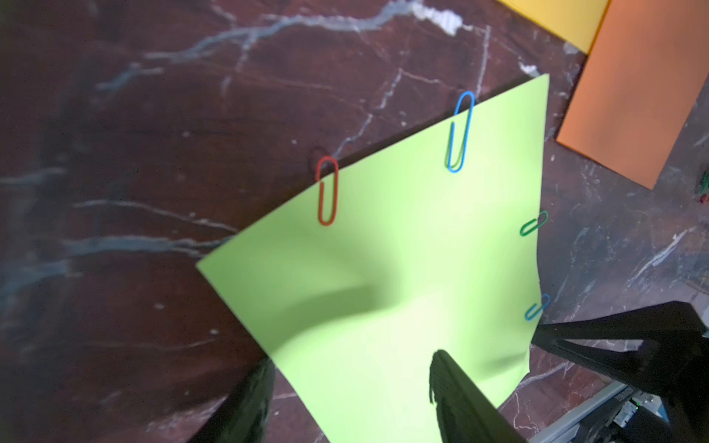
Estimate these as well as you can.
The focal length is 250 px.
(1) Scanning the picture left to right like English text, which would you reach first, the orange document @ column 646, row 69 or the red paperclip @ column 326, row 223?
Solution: The red paperclip
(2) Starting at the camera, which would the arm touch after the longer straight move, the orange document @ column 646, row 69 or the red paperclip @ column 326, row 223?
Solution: The orange document
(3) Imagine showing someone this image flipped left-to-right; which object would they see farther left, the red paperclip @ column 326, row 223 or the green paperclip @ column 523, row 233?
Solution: The green paperclip
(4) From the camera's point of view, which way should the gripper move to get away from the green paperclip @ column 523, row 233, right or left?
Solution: Left
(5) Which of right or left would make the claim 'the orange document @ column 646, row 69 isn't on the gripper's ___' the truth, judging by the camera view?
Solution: Left
